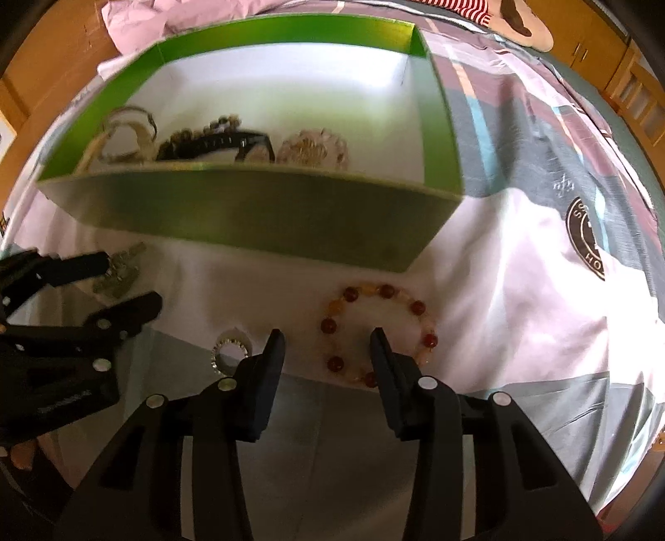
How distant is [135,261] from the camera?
141mm

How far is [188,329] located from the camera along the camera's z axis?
12.8 centimetres

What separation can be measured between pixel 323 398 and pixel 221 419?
2.65 inches

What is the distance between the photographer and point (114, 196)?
9.7cm

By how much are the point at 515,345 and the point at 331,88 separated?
25.6 cm

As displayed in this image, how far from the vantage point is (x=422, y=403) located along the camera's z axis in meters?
0.071

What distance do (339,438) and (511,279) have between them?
140mm

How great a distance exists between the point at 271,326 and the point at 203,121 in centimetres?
19.4

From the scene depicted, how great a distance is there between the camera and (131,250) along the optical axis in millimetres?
141

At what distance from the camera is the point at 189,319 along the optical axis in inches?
5.11

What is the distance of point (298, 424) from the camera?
113mm

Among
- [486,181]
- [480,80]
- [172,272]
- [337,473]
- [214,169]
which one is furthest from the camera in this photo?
[480,80]

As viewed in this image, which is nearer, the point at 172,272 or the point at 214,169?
the point at 214,169

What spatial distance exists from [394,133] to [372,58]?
3.77 inches

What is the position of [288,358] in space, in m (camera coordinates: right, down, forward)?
(-0.020, 0.045, 0.124)

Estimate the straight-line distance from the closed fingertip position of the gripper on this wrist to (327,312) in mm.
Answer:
15

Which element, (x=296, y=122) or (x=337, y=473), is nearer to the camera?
(x=337, y=473)

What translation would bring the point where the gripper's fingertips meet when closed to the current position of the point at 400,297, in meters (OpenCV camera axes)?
(0.037, -0.022, 0.004)

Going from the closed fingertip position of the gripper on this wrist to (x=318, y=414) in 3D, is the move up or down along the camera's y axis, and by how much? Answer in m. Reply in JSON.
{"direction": "down", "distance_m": 0.036}

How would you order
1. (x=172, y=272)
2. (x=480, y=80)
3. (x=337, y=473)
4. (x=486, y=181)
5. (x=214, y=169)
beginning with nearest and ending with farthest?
(x=214, y=169) < (x=337, y=473) < (x=172, y=272) < (x=486, y=181) < (x=480, y=80)

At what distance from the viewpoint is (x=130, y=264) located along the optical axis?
0.140 m

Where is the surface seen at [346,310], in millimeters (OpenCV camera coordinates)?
(9, 20, 131)

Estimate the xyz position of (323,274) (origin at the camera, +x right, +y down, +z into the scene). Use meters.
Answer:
(-0.003, 0.002, 0.138)

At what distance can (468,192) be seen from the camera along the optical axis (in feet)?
0.518

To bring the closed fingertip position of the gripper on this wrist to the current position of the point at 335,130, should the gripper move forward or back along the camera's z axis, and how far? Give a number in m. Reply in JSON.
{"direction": "forward", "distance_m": 0.046}

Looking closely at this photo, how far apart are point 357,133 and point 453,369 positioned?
0.565 feet

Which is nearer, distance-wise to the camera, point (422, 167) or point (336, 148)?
point (422, 167)
